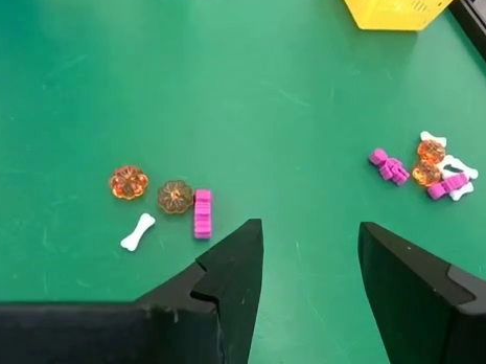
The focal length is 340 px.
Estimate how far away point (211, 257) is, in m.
0.077
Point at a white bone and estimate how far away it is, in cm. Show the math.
Pixel: (129, 243)
Endpoints: (126, 248), (151, 216)
Size in the image = √((151 − 126)² + (248 − 216)²) = 41 px
Physical size ≈ 2.5 cm
Distance = focal length × physical size / size in the image = 340 × 2.5 / 41 = 20.7 cm
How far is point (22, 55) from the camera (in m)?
0.271
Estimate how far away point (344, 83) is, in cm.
34.0
